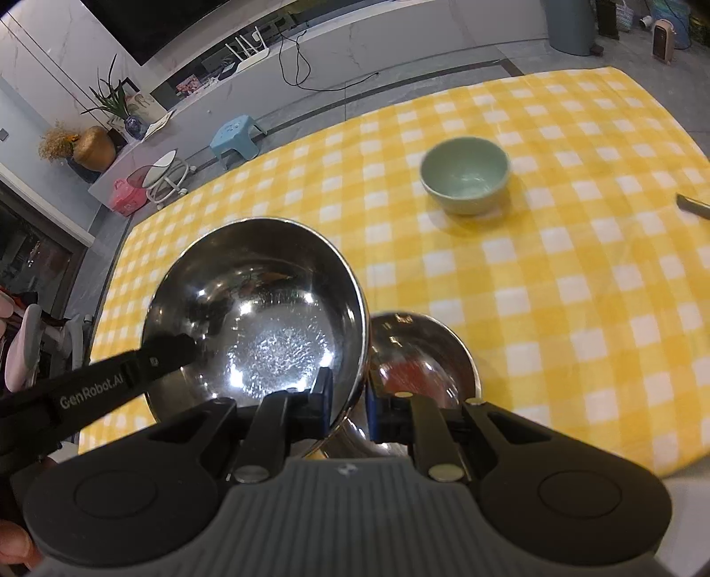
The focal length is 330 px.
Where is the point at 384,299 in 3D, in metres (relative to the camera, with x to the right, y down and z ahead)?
(0.035, -0.001, 0.345)

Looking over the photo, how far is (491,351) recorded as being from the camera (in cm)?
27.7

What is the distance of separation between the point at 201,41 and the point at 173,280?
194.8 cm

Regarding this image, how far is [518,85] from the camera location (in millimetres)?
405

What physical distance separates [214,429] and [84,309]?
7.410 feet

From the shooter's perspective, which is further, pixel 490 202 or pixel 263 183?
pixel 263 183

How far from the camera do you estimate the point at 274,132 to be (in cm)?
142.1

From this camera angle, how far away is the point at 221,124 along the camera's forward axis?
61.60 inches

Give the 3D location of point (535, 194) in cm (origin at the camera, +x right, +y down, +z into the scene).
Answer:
(20.9, -12.0, 32.1)

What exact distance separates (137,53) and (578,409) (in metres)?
2.226

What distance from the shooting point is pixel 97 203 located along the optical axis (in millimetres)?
2075

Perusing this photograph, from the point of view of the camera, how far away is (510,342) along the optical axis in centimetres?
27.3

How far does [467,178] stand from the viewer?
1.149ft

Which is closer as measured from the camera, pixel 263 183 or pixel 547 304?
pixel 547 304

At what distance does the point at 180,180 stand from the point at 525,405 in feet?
6.117

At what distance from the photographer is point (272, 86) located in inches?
55.09

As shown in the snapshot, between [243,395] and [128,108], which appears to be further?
[128,108]
